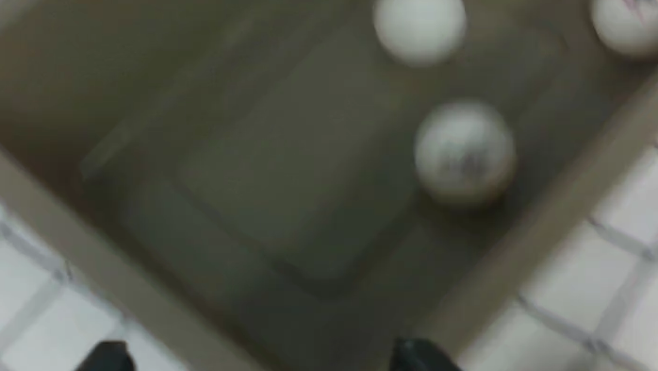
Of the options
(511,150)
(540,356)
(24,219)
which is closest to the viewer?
(24,219)

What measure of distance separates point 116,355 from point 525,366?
10.36 inches

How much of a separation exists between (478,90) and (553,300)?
10.6cm

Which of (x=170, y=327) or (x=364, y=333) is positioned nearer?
(x=170, y=327)

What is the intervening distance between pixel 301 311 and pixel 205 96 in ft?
0.398

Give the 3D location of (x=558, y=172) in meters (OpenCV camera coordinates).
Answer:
(0.098, -0.006, 0.380)

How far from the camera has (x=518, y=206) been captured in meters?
0.374

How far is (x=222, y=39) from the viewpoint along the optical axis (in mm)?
418

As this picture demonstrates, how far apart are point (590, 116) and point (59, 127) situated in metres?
0.235

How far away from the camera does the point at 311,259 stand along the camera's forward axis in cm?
36.6

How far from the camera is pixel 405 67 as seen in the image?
415 mm

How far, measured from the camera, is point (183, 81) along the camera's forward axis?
0.410 meters

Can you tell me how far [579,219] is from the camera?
272mm

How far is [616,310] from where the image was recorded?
35.3 centimetres

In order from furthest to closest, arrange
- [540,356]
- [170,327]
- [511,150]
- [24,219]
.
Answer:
1. [511,150]
2. [540,356]
3. [24,219]
4. [170,327]

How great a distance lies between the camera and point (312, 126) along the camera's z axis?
40.0 centimetres

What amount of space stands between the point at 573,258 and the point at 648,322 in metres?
0.037

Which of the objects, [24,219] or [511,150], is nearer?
[24,219]

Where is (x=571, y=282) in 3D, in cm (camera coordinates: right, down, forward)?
(9.8, 4.0, 35.9)

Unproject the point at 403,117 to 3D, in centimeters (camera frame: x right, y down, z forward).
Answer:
(3.4, -3.2, 40.0)

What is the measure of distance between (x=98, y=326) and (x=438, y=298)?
0.144 meters

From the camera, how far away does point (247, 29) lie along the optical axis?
42.8 cm

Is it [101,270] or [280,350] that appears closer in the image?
[101,270]
